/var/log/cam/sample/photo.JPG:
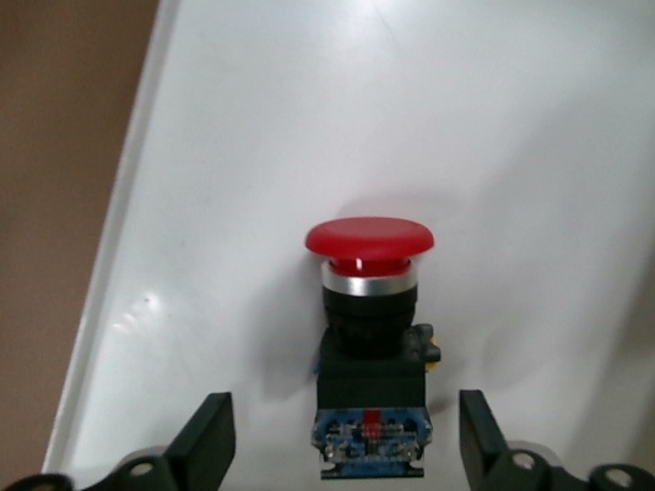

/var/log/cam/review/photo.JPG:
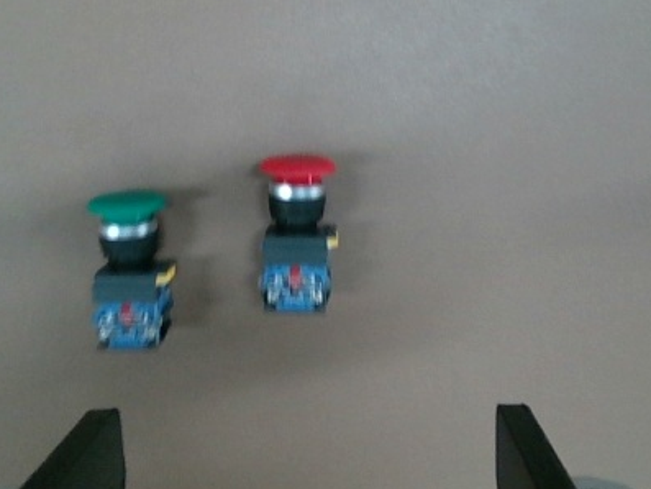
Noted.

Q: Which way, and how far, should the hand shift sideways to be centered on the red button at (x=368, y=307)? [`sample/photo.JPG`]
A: right: 0.8 centimeters
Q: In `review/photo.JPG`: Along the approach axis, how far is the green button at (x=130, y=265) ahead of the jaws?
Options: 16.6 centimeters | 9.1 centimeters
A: 16.6 centimeters
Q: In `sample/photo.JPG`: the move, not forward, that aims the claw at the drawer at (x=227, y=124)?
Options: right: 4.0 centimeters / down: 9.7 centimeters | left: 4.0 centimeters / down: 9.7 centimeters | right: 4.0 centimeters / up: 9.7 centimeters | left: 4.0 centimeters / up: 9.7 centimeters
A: left: 4.0 centimeters / up: 9.7 centimeters
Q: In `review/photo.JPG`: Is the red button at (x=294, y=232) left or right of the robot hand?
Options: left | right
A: left
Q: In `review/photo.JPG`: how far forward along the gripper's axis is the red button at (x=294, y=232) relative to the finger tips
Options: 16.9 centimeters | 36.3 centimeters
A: 16.9 centimeters
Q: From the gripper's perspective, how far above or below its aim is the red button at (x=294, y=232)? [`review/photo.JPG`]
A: up: 1.7 centimeters
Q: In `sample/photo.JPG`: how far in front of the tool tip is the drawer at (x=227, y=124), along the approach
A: 0.8 centimeters
